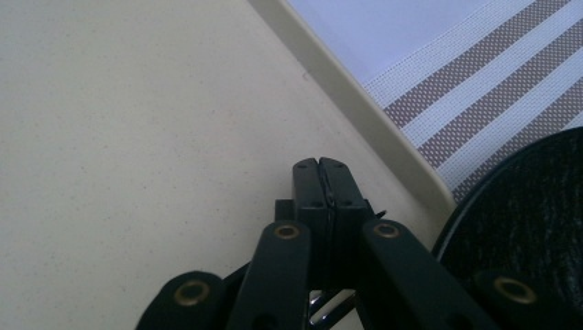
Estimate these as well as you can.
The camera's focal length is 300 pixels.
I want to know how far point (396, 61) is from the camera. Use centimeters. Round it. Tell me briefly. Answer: It's 14 centimeters away.
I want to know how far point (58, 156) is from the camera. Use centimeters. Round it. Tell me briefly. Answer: It's 11 centimeters away.
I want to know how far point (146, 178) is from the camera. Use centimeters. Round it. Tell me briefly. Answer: It's 11 centimeters away.
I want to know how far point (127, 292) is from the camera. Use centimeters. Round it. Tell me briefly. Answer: It's 10 centimeters away.
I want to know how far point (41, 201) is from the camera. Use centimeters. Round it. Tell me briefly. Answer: It's 11 centimeters away.
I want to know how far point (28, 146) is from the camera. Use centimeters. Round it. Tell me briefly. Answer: It's 11 centimeters away.
